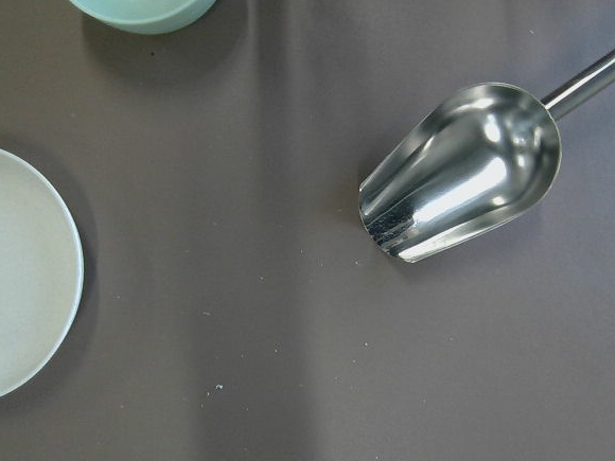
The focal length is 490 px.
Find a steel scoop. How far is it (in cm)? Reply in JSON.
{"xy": [466, 175], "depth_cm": 35.5}
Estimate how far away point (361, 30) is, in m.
0.389
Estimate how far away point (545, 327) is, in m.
0.373
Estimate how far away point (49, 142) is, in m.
0.398
